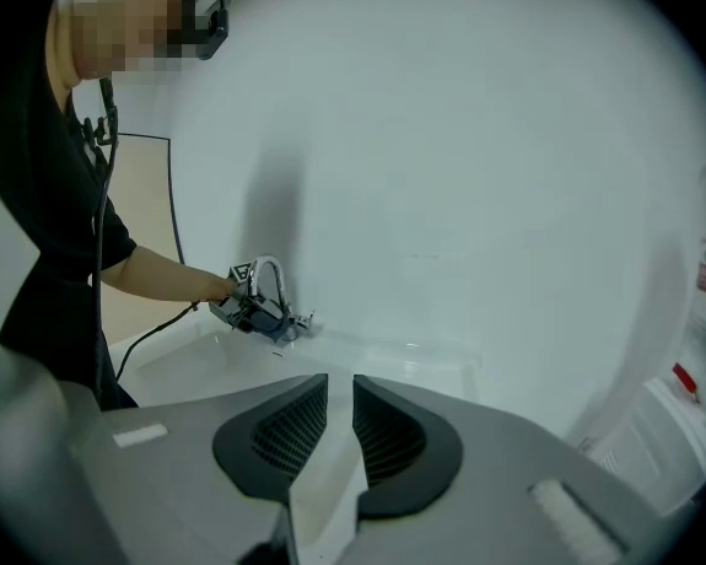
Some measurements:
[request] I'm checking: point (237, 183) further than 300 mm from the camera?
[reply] yep
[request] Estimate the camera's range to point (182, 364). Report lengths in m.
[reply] 0.440 m
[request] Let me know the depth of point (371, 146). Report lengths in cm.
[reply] 38.3 cm
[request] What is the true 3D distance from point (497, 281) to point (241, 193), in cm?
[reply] 80.3 cm
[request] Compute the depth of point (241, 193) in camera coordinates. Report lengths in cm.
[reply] 55.4 cm
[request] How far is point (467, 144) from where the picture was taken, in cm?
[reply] 31.0 cm
